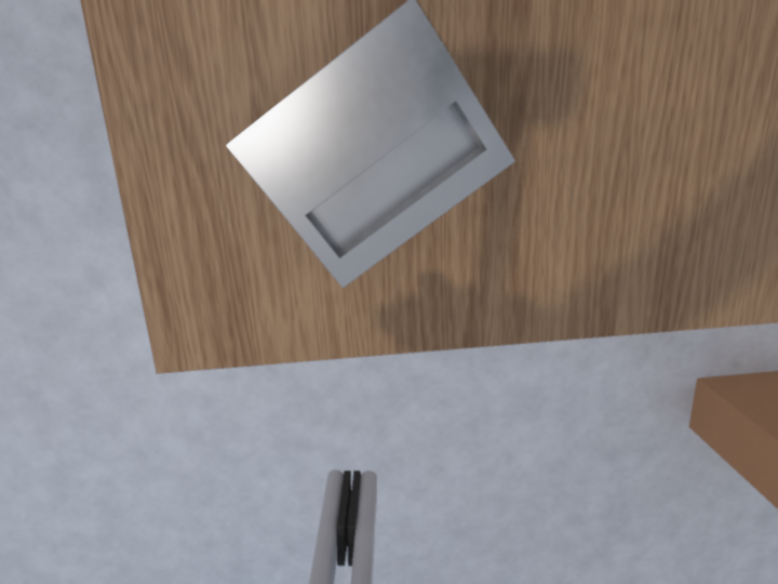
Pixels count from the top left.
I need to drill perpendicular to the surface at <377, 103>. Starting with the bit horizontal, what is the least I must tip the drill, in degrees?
90

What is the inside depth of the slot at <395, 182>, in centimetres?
1.8

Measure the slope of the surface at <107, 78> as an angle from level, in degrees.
0

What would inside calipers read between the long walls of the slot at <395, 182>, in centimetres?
3.6

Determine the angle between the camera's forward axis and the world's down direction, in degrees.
20

